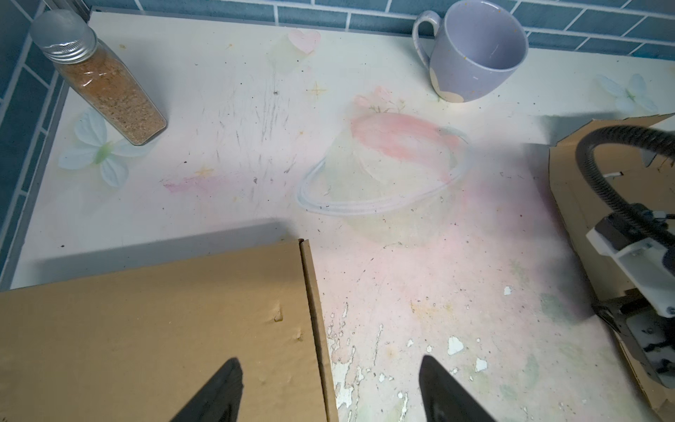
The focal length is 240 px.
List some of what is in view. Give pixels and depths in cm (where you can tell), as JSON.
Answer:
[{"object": "spice bottle", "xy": [102, 80], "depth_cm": 23.1}, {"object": "lilac mug", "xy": [475, 55]}]

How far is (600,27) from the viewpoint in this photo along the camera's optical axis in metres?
0.445

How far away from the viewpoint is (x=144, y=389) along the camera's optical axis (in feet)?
0.642

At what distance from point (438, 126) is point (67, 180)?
19.70 inches

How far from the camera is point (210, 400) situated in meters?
0.071

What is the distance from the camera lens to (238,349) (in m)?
0.211

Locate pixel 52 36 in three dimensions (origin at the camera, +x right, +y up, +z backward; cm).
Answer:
(-23.1, 15.4, -20.0)

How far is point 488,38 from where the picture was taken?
0.353 metres

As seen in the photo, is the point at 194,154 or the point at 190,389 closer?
the point at 190,389

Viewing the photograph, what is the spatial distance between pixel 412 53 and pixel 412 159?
193 millimetres

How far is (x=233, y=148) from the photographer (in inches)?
12.59

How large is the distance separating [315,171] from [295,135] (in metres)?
0.060

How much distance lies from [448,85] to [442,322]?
305 mm

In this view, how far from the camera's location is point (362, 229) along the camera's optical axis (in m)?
0.307

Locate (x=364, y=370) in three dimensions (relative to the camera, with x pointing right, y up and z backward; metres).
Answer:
(0.040, -0.145, -0.263)

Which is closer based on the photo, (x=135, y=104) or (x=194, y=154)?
(x=135, y=104)

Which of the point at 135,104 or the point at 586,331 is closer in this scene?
the point at 135,104

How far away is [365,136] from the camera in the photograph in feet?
1.133
